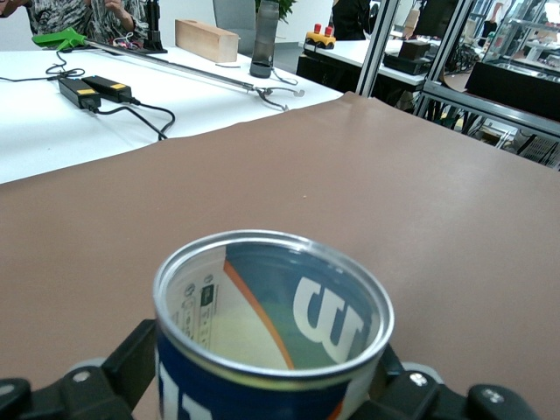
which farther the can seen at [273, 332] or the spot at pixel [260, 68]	The spot at pixel [260, 68].
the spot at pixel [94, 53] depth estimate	102 centimetres.
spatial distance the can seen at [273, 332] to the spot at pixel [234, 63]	124 centimetres.
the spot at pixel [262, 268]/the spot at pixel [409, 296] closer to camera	The spot at pixel [262, 268].
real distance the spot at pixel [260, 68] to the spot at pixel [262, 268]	111 centimetres.
